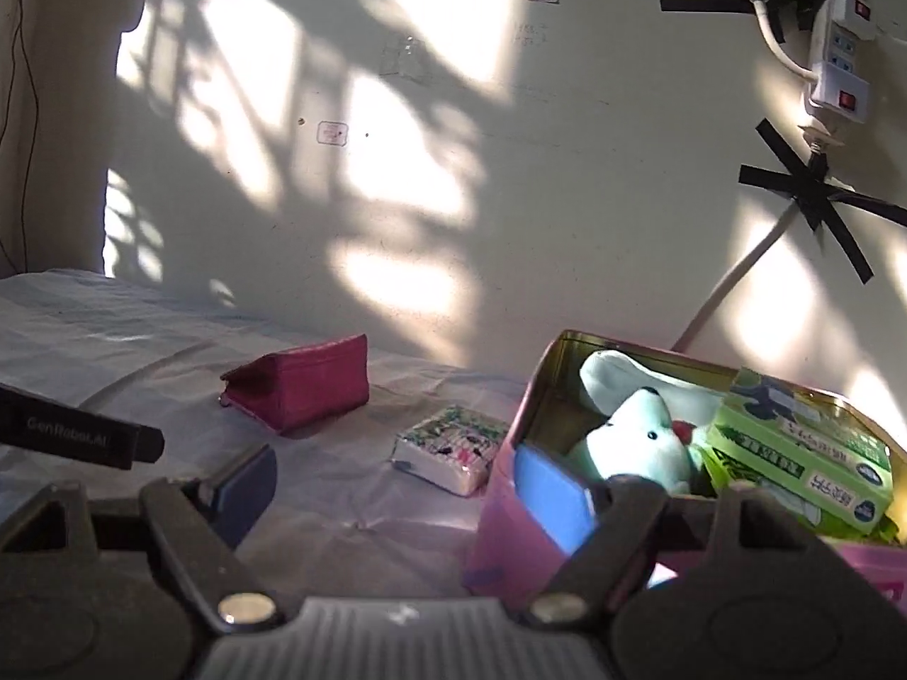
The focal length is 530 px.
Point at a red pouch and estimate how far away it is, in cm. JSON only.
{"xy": [297, 387], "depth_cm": 33.1}
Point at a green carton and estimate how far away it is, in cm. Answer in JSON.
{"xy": [793, 444], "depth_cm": 21.8}
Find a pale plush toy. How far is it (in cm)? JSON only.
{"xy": [643, 441], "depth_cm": 26.1}
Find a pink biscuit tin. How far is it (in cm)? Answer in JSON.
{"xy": [514, 559], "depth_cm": 19.4}
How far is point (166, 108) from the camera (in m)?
0.562
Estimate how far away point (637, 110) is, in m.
0.432
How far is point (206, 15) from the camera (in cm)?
51.8
